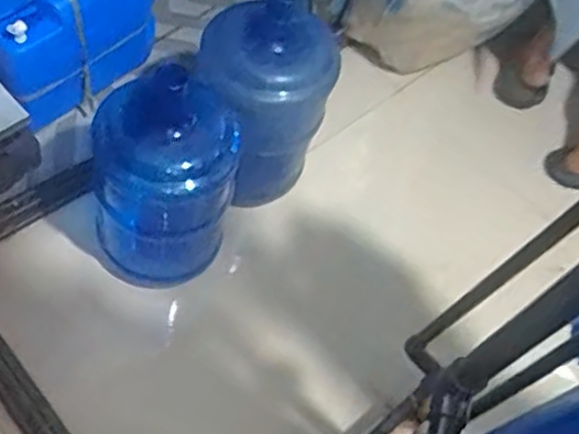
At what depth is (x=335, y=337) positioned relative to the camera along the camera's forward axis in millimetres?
1456

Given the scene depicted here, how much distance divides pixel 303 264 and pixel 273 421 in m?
0.313

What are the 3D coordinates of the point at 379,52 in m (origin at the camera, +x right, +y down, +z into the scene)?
(0.201, -0.387, 1.784)

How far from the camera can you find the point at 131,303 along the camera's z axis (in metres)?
1.457

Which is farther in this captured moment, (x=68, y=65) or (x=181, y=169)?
(x=68, y=65)

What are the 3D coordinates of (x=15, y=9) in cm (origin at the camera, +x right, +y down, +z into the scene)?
(-52.0, -39.9, 132.8)

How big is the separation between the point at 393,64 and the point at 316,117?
1.627 feet

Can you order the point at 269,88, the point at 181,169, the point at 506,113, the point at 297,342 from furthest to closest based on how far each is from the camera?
the point at 506,113
the point at 297,342
the point at 269,88
the point at 181,169

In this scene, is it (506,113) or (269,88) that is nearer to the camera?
(269,88)

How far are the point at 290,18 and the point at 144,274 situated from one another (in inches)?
22.37

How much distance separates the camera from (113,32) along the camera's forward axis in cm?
153.6

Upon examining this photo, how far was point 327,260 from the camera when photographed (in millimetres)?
1449

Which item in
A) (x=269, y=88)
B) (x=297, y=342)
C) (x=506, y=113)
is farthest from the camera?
(x=506, y=113)

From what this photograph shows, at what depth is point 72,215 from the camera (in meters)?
1.437

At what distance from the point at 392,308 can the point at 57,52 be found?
2.658 feet

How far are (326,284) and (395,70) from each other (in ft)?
2.000

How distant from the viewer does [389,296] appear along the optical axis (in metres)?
1.411

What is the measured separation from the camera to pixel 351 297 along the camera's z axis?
1.436 meters

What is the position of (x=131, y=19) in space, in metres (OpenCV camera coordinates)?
(-0.339, -0.424, 1.530)

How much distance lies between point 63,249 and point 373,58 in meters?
0.868

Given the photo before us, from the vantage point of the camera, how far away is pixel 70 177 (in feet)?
4.800

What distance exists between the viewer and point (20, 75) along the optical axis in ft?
4.512
